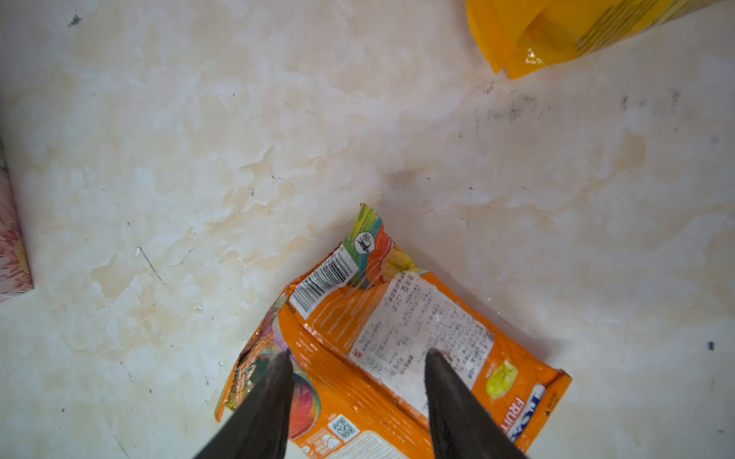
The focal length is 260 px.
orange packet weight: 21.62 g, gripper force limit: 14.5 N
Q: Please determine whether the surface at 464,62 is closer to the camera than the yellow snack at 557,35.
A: no
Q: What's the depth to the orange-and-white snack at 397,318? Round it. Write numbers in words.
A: thirteen centimetres
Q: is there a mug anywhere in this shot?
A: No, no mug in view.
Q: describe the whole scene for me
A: A shiny orange packet with a white printed panel and a barcode lies on a cream, stone-patterned surface, with two dark gripper fingers reaching in from the bottom. Part of a yellow package shows at the top right, and the edge of a reddish-pink item shows at the left. The surface has a few dark marks and specks on it.
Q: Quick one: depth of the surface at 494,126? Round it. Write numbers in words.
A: fifteen centimetres
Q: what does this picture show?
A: A wrist-camera view of two dark gripper fingers over a crinkled orange packet on a pale, marbled surface, with parts of other items at the edges.
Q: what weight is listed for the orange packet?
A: 21.62 g
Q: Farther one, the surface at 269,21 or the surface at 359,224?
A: the surface at 269,21
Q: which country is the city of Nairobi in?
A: Nairobi is in Kenya.
